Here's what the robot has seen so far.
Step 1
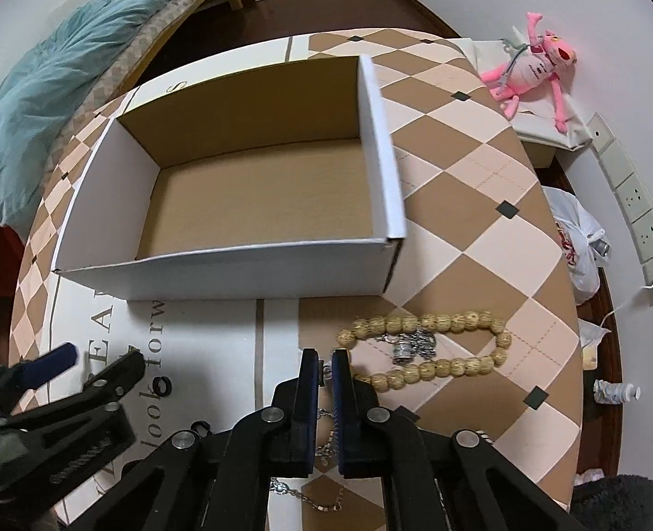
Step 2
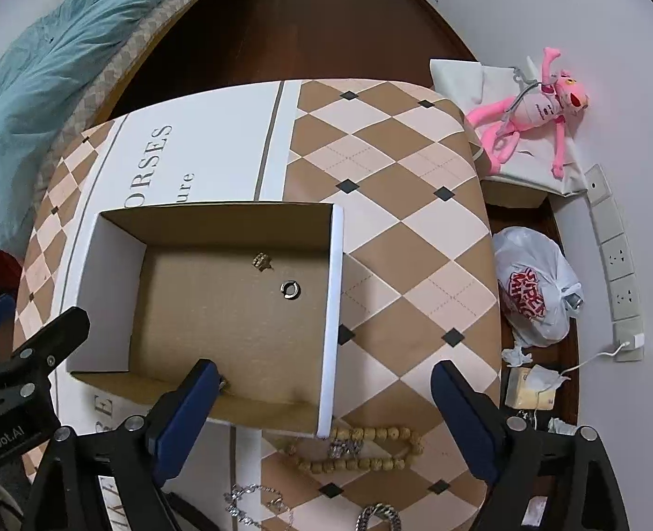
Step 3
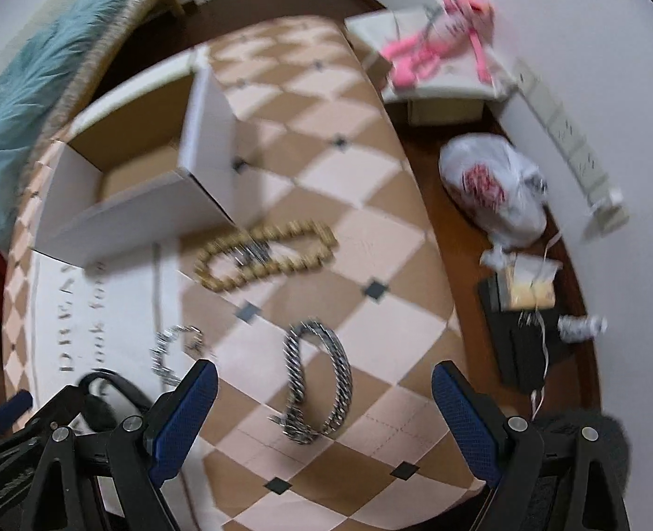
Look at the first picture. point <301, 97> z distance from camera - 159 millimetres
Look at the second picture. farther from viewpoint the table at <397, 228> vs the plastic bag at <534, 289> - The plastic bag
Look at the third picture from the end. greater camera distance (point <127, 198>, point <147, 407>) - Point <127, 198>
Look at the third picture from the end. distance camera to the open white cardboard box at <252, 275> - 122 millimetres
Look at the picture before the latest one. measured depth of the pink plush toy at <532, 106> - 478 millimetres
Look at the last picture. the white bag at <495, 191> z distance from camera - 478 millimetres
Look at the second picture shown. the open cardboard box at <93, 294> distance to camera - 159 millimetres
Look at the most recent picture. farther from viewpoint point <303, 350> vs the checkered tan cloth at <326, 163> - The checkered tan cloth at <326, 163>
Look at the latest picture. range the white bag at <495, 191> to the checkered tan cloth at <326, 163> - 427 millimetres
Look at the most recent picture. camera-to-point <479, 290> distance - 587 millimetres
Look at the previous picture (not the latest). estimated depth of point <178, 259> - 219 millimetres
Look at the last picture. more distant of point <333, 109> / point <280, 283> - Point <333, 109>
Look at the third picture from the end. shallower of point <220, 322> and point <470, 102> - Point <220, 322>
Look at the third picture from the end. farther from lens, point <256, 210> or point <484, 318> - Point <256, 210>
